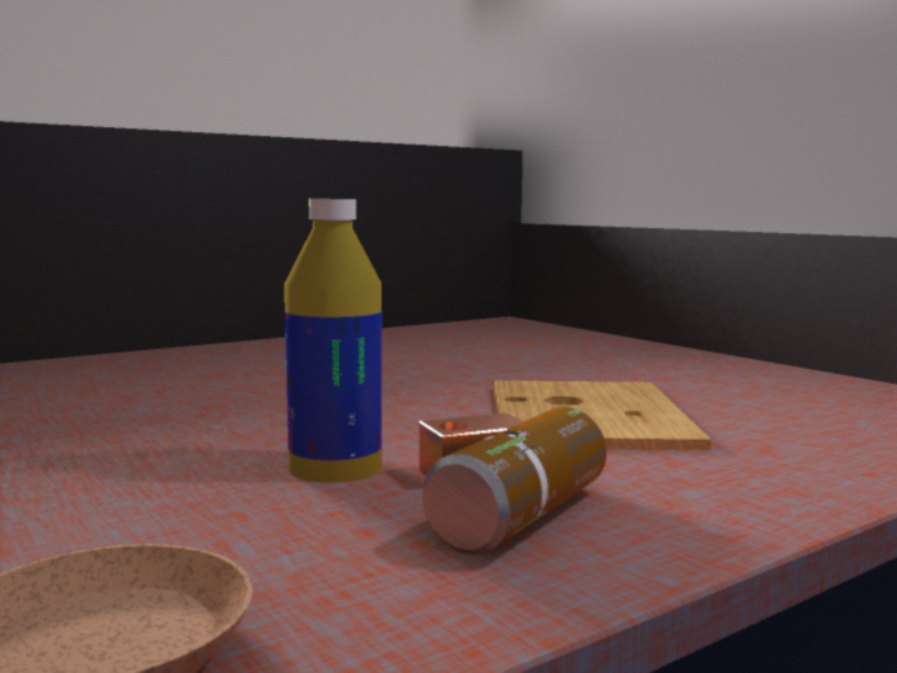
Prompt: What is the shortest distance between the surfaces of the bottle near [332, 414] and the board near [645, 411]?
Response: 0.097 m

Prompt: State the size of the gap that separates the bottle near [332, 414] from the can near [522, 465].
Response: 0.091 m

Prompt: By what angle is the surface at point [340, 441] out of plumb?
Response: 0°

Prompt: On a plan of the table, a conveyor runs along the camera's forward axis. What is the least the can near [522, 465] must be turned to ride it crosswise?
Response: 57°

